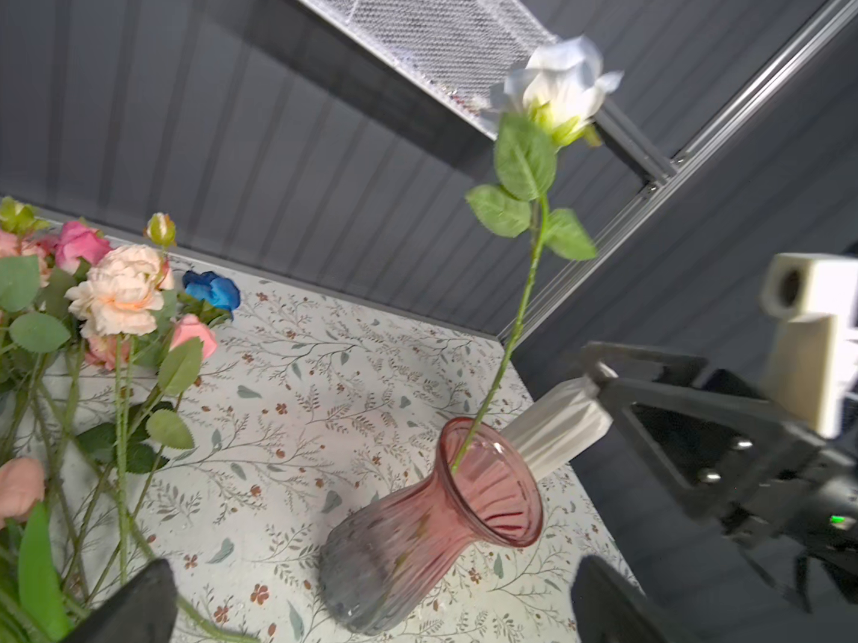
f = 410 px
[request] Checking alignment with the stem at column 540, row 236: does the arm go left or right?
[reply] right
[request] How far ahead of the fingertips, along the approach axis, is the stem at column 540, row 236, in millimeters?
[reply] 234 mm
